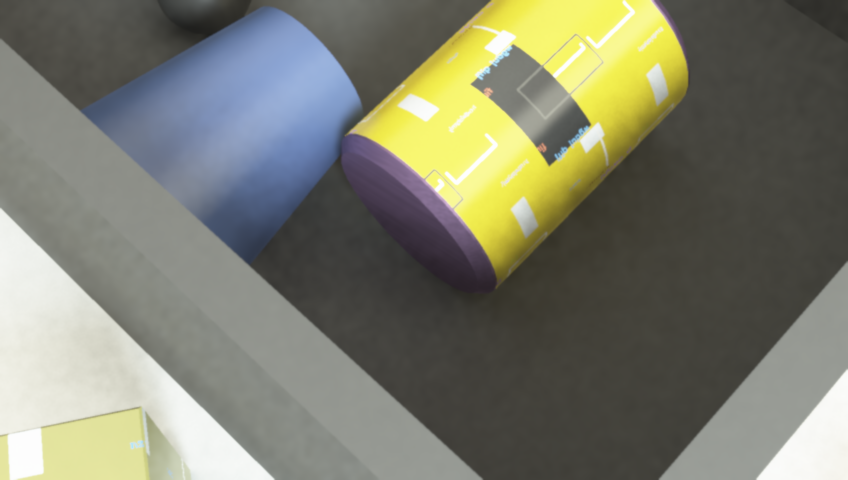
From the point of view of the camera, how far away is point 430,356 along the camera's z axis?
0.412 metres

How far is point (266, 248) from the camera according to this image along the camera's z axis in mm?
432

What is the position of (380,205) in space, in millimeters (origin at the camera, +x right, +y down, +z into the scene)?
(-15, -12, 405)

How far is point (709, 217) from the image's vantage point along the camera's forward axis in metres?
0.435

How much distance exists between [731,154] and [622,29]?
0.093m

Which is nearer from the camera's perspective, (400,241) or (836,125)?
(400,241)

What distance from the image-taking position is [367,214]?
43.8cm

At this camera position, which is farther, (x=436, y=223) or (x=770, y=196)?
(x=770, y=196)

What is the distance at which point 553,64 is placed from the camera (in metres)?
0.374

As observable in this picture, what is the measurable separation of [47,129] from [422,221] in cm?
14.7

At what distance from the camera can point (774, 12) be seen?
18.78 inches

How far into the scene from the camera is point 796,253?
0.428 metres

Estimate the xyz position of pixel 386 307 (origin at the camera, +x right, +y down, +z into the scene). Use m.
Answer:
(-0.014, 0.025, 0.421)

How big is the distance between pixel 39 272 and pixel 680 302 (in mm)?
241

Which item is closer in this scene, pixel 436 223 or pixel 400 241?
pixel 436 223

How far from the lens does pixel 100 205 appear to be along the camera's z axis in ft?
0.825

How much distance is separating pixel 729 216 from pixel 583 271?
6.1 cm
